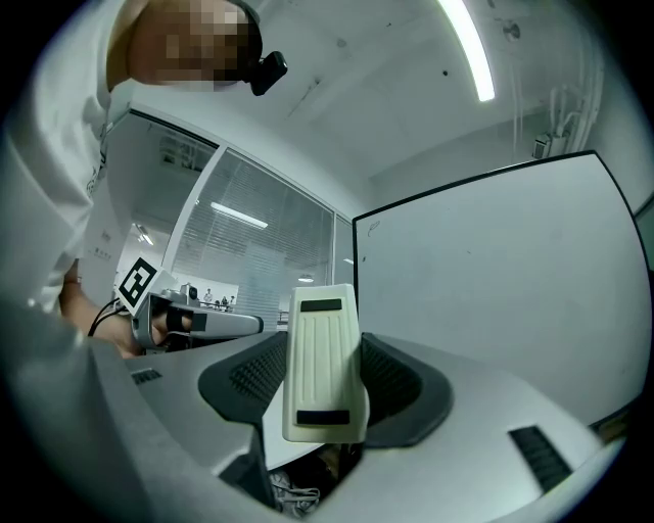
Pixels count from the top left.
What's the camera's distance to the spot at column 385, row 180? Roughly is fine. Approximately 264 cm
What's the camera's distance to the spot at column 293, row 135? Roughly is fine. Approximately 153 cm
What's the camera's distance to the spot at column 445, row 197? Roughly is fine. Approximately 46 cm
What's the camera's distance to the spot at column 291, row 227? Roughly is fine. Approximately 128 cm
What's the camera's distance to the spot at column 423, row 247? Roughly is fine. Approximately 48 cm
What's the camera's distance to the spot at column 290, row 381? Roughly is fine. Approximately 8 cm
